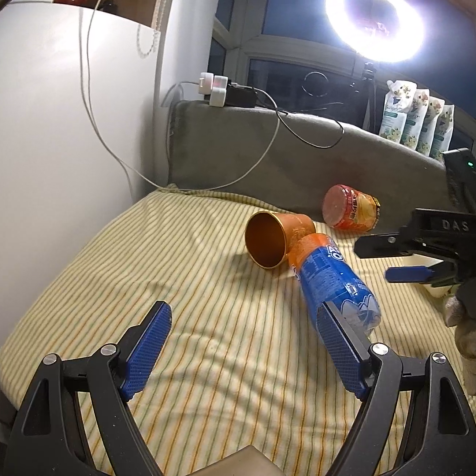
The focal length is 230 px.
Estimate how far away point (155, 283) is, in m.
0.245
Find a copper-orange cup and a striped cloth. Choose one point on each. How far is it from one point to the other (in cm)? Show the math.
Copper-orange cup: pixel (274, 240), depth ~ 31.1 cm
Striped cloth: pixel (212, 352), depth ~ 18.1 cm
Gap across the image ~ 12.2 cm
Depth gap = 31.1 - 18.1 = 13.0 cm
Total distance = sqrt(gap across the image**2 + depth gap**2) = sqrt(12.2**2 + 13.0**2) = 17.8 cm
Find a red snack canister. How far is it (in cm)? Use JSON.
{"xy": [351, 212], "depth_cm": 36.7}
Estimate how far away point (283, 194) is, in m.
0.465
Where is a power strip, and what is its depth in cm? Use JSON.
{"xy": [223, 88], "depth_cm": 39.2}
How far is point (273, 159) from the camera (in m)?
0.433
